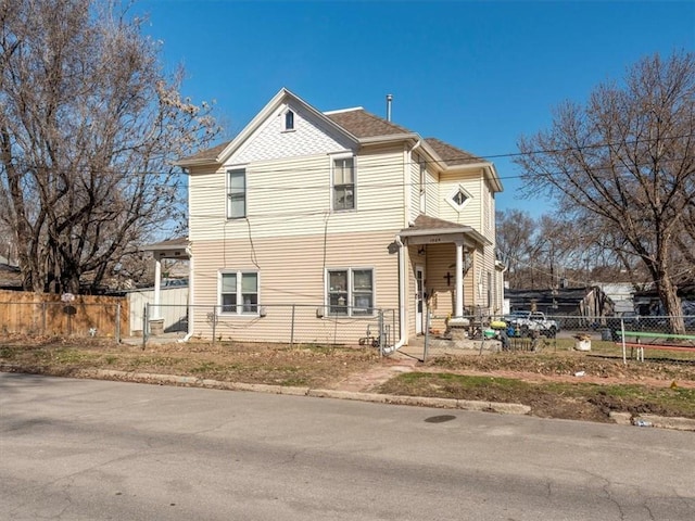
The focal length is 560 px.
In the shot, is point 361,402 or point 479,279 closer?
point 361,402

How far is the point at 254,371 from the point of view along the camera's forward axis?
12.0 metres

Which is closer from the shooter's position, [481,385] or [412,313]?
[481,385]

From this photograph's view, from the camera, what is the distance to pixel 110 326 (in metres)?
25.0

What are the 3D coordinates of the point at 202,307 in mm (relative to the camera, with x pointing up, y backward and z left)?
(-1594, -18812, 4891)

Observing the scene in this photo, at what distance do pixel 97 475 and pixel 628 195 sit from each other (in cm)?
2585

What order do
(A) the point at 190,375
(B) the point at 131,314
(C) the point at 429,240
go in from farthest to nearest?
(B) the point at 131,314 → (C) the point at 429,240 → (A) the point at 190,375

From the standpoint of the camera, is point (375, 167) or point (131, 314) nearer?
point (375, 167)

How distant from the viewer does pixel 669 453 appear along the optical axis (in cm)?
642

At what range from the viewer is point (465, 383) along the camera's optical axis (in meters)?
10.2

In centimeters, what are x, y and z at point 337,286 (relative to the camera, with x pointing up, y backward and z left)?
(-79, -1728, 32)

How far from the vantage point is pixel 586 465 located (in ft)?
19.4

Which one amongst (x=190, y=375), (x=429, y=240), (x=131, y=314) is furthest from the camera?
(x=131, y=314)

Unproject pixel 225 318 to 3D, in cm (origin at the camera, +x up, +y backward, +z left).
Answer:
(-192, -1844, 404)

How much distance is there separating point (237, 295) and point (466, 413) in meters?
11.3

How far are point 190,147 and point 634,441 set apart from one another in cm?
2476

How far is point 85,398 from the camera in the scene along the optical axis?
970cm

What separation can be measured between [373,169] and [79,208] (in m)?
14.6

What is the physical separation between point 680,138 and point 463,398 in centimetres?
1958

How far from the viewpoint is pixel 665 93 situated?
2294 cm

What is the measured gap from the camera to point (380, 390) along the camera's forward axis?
33.1 feet

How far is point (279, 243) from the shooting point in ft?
59.2

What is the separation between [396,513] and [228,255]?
49.3 ft
